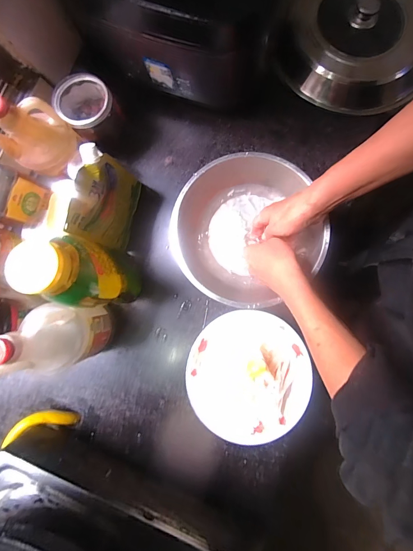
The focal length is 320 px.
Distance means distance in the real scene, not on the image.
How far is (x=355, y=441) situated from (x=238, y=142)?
0.468 m

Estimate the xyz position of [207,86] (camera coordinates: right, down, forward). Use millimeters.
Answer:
(4, -337, 521)

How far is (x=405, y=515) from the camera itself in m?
0.249

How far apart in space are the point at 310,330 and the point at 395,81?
18.71 inches

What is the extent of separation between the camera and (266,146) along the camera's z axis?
54.8 centimetres

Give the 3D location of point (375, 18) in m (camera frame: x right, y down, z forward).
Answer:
(0.290, -0.441, 0.455)

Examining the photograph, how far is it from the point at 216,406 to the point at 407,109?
475 millimetres

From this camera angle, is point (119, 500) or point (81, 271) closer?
point (81, 271)

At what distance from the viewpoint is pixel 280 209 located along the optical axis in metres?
0.440

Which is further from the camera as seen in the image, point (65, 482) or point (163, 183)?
point (163, 183)

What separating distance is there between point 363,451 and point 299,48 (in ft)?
1.950

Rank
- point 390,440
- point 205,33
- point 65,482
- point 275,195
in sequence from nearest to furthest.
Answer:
point 390,440, point 205,33, point 65,482, point 275,195

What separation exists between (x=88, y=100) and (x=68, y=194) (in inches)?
7.51

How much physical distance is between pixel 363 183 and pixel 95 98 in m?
0.431

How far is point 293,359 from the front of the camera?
0.518 m

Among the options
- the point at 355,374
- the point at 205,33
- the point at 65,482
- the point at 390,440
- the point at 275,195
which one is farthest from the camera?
the point at 275,195

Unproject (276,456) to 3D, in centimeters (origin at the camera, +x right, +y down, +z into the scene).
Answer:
(11.3, 26.4, 53.5)

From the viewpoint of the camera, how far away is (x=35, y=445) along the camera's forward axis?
50.2 centimetres

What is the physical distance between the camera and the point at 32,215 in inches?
18.54

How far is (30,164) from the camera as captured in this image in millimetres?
451

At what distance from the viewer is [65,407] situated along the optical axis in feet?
1.885

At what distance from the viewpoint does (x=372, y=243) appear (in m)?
0.650

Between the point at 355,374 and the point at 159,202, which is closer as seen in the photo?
the point at 355,374
